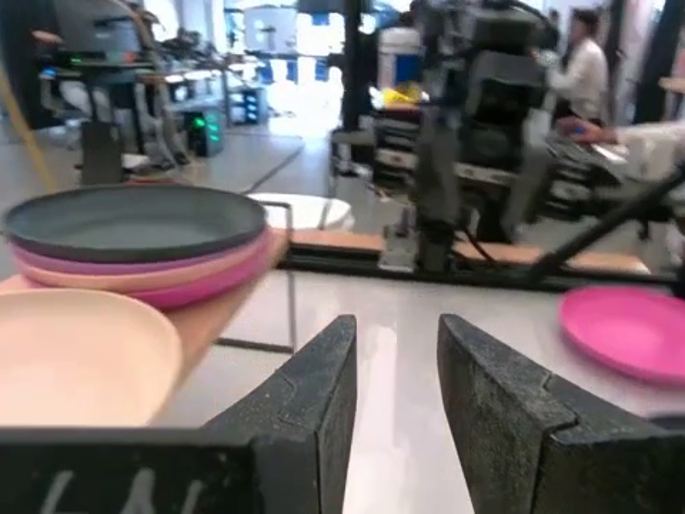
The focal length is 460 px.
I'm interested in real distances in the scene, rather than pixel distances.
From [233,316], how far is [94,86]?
391.1 centimetres

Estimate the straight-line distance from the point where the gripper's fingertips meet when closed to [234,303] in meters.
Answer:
0.259

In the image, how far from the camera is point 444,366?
0.093 metres

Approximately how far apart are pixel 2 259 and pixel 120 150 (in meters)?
1.246

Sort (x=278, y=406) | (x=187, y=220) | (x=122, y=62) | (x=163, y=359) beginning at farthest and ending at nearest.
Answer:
(x=122, y=62)
(x=187, y=220)
(x=163, y=359)
(x=278, y=406)

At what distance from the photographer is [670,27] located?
10.944 ft

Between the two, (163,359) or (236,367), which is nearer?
(163,359)

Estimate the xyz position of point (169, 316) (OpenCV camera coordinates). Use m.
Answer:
(-0.123, 0.042, 0.331)

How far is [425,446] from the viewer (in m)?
0.415

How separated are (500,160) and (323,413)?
360 mm

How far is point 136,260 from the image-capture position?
0.304 m

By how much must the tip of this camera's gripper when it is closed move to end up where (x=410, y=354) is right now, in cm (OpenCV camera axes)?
(6.6, 9.3, 42.4)

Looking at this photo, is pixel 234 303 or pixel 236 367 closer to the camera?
pixel 234 303

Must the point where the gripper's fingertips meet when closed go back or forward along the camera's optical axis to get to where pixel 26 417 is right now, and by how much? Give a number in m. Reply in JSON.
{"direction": "forward", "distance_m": 0.140}

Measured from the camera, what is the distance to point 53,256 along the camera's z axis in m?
0.301

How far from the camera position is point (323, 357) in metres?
0.081

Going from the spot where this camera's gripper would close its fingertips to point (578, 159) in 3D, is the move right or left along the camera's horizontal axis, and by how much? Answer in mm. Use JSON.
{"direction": "right", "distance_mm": 177}

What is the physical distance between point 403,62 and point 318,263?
0.637 m

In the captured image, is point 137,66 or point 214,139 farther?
point 214,139

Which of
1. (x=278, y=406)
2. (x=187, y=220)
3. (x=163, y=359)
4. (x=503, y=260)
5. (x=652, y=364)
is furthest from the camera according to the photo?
(x=503, y=260)

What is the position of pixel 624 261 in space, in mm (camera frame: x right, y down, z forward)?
(468, 8, 749)

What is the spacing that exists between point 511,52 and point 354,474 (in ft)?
1.260

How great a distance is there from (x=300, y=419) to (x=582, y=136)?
4.659 ft

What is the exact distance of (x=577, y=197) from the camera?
379 millimetres

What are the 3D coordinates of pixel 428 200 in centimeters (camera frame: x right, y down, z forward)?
(7.2, -4.7, 38.3)

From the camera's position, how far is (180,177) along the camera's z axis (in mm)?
3601

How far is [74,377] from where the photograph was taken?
278 mm
